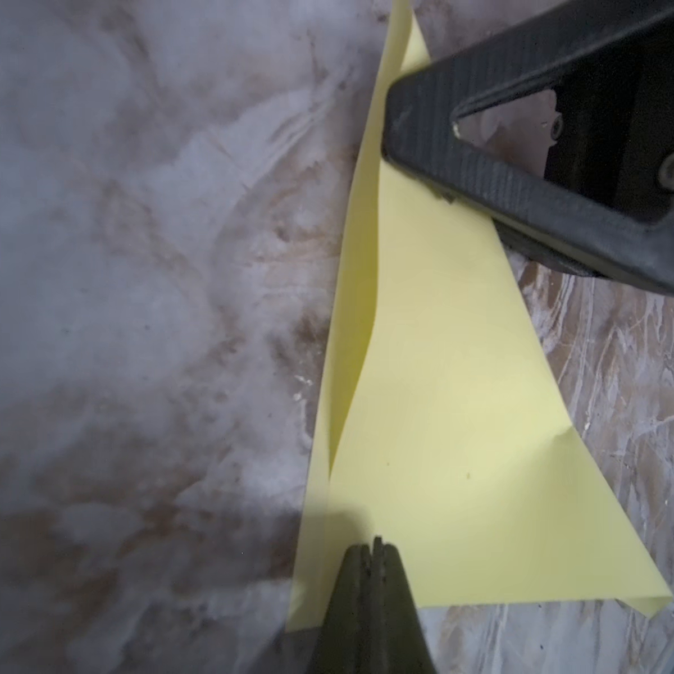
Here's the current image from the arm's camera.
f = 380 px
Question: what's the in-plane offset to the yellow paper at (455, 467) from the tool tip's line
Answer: Right 0.9 inches; up 0.3 inches

